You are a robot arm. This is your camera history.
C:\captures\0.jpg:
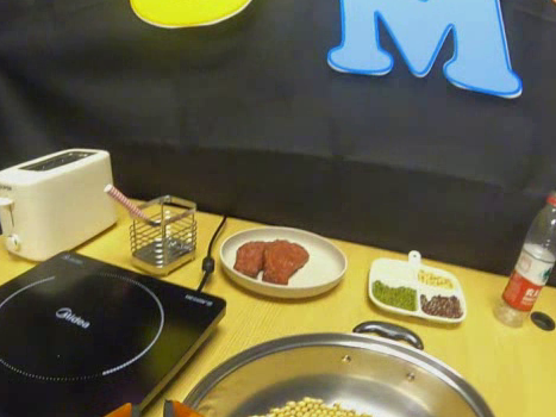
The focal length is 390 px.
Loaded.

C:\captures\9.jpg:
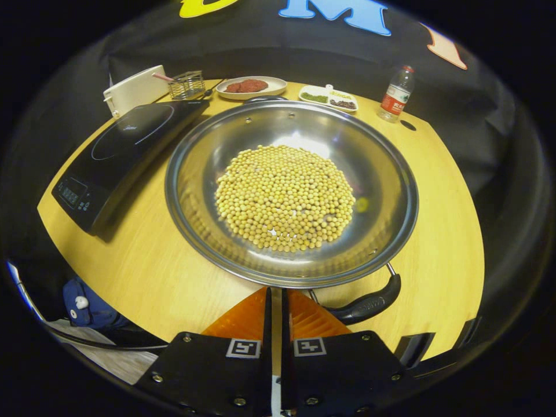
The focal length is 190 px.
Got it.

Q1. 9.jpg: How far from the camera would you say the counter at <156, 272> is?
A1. Approximately 16.8 centimeters.

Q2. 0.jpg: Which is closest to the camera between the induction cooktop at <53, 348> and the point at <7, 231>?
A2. The induction cooktop at <53, 348>, it seems.

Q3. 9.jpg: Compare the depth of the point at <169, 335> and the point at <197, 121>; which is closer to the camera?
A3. The point at <169, 335> is nearer.

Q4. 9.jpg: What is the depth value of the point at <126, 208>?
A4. Roughly 21.0 centimeters.

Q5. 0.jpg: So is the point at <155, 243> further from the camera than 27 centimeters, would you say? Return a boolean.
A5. true

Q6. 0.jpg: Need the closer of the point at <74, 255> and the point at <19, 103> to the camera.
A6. Going with the point at <74, 255>.

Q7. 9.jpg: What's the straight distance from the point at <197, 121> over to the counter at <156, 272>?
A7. ~33.5 centimeters

